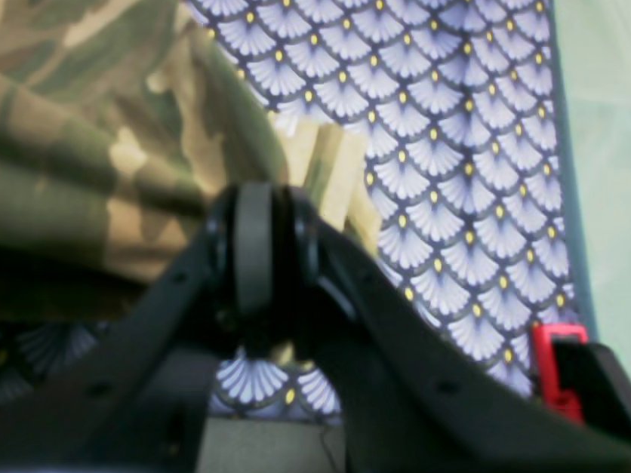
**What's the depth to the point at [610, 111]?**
31.5 cm.

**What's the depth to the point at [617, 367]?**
22.0 cm.

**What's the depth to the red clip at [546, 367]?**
23.3 cm.

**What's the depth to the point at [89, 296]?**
14.6 cm.

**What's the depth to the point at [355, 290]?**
8.0 cm.

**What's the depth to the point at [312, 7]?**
25.3 cm.

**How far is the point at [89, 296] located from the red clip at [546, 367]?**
23.0 cm.

